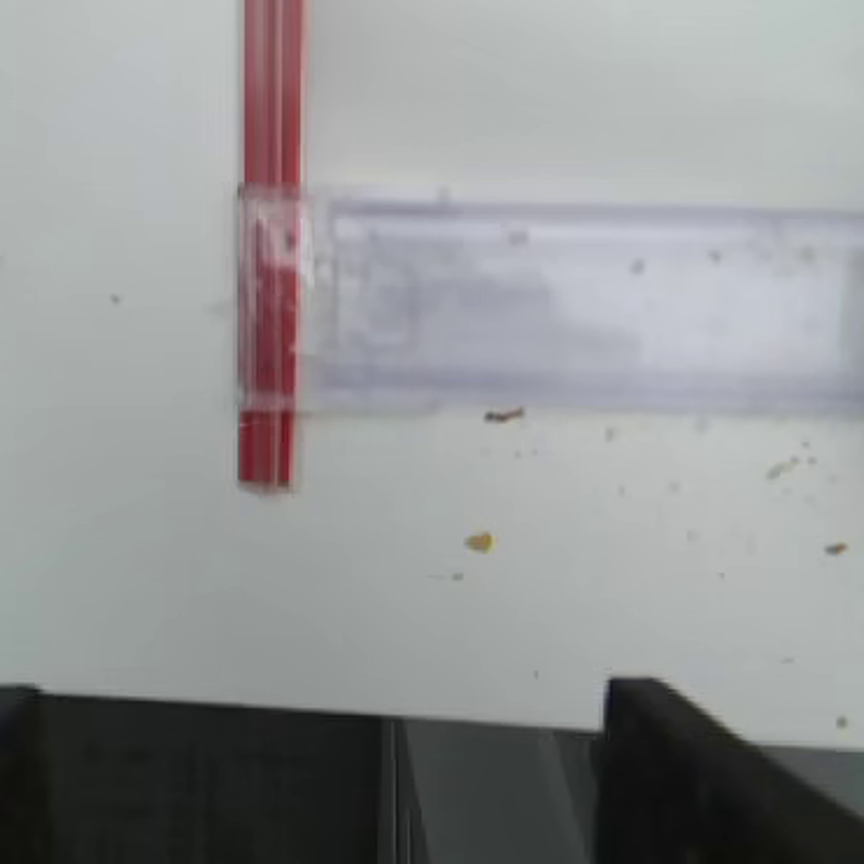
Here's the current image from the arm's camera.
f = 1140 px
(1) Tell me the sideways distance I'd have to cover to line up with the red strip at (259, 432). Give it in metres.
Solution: 0.011 m left.
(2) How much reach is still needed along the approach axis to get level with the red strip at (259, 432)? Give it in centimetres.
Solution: Around 10.6 cm.
